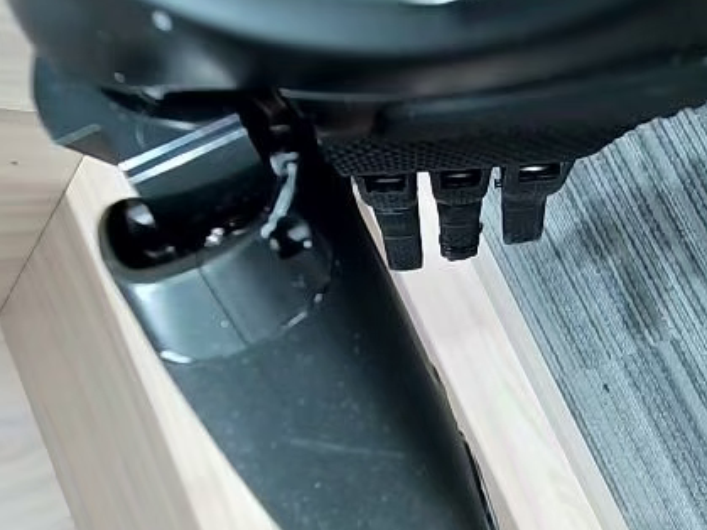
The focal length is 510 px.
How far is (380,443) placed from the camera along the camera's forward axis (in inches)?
2.74

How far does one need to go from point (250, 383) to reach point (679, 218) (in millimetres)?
626

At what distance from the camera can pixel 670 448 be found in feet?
1.878

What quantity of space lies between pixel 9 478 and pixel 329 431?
1.856ft

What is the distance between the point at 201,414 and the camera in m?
0.066

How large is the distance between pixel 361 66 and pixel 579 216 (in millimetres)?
635

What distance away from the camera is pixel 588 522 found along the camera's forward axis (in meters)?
0.567

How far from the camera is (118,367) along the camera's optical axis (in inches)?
15.39

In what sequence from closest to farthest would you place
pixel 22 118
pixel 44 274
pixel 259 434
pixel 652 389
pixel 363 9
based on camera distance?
pixel 363 9
pixel 259 434
pixel 22 118
pixel 44 274
pixel 652 389

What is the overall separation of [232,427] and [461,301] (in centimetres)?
60.4

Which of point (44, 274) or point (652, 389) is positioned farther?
point (652, 389)

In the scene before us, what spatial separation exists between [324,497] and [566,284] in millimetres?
626

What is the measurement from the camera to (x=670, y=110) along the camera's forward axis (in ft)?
0.193

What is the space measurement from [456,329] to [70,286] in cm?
43.1

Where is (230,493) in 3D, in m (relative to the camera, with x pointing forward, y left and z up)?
(0.313, 0.076, -0.142)

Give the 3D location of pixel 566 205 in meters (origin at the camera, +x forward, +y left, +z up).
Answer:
(0.626, -0.266, 0.075)

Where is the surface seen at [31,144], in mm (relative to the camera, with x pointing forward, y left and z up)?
(346, 201, 74)

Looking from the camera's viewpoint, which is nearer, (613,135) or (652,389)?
(613,135)

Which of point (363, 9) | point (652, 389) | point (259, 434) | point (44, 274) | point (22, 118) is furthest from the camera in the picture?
point (652, 389)

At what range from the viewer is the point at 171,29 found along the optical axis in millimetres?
47

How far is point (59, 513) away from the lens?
504 mm

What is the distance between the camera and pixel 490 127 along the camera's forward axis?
0.060m

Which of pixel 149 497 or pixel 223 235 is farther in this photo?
pixel 149 497
